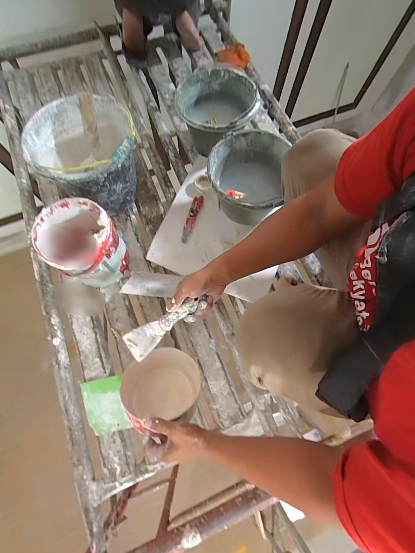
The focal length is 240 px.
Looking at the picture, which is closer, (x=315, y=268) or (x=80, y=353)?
(x=80, y=353)

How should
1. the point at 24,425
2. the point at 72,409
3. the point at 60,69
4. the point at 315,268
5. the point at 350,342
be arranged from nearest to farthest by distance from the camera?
the point at 350,342
the point at 72,409
the point at 315,268
the point at 60,69
the point at 24,425

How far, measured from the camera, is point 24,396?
2077 millimetres

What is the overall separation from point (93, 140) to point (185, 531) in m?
0.985

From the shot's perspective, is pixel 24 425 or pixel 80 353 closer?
pixel 80 353

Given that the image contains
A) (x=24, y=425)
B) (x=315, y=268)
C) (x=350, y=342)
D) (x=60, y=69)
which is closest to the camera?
(x=350, y=342)

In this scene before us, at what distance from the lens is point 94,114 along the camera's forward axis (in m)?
0.653

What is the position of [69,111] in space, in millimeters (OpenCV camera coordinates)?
(-366, -439, 646)

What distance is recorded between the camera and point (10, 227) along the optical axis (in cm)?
211.5

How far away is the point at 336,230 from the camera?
41.5 centimetres

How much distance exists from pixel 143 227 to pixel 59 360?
44.8 cm

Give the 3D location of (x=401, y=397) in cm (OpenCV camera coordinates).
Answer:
(16.6, 10.3, 20.8)

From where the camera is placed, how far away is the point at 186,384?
619 millimetres

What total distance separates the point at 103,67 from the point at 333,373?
1.247 metres

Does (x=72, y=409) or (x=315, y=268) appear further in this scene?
(x=315, y=268)

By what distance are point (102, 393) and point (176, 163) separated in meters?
0.734

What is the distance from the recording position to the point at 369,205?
0.301 meters

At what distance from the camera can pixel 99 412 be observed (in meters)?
0.604

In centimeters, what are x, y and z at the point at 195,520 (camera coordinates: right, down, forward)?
(-2.6, 55.6, 55.3)

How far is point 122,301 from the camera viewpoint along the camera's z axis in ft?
2.306

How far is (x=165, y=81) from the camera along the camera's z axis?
928mm

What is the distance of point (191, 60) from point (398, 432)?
126.0cm

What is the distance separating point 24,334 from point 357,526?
105.44 inches
